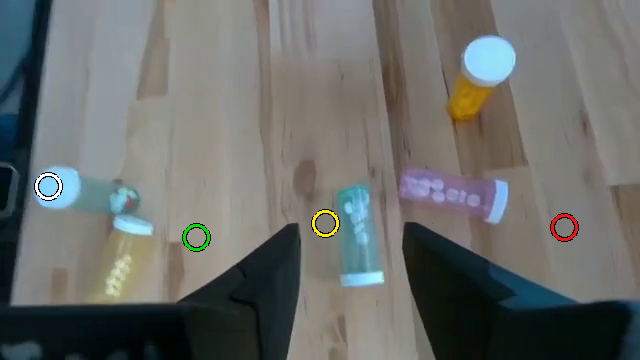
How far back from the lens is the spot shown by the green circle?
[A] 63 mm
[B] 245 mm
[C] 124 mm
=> [B] 245 mm
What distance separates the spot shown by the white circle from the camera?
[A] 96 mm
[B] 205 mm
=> [B] 205 mm
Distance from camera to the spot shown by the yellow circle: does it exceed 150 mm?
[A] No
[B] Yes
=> [B] Yes
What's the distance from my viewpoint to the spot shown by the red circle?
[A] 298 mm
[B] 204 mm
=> [B] 204 mm
